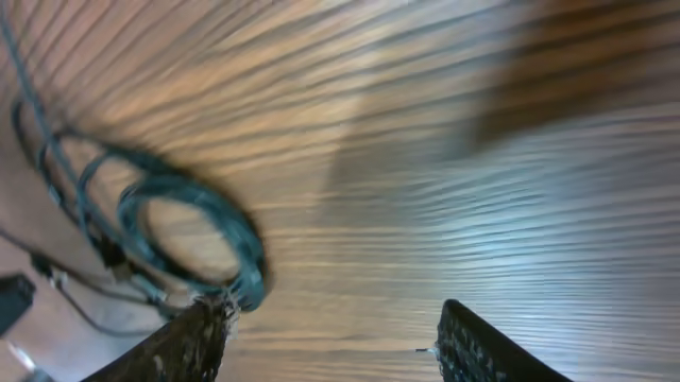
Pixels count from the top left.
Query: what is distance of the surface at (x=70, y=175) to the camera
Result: About 23.4 centimetres
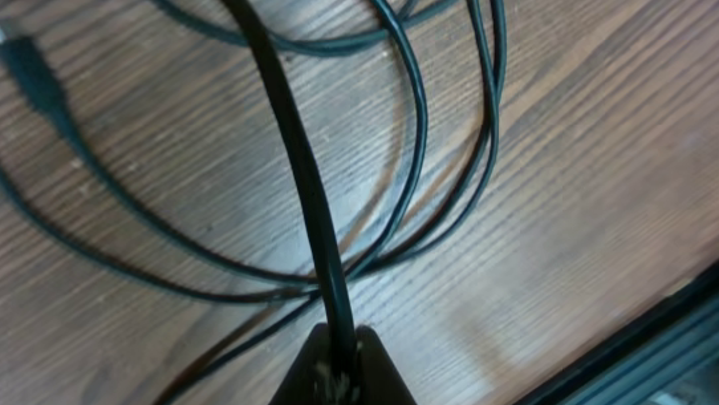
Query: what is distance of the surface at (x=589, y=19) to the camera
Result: About 19.9 centimetres
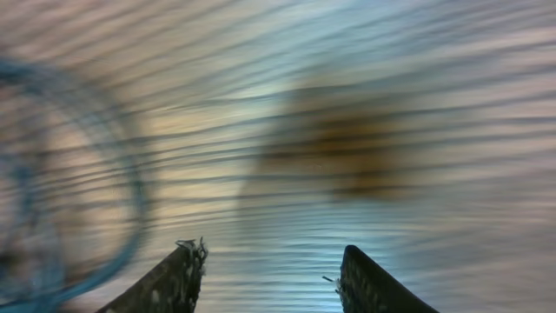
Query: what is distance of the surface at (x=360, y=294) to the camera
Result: About 7.6 centimetres
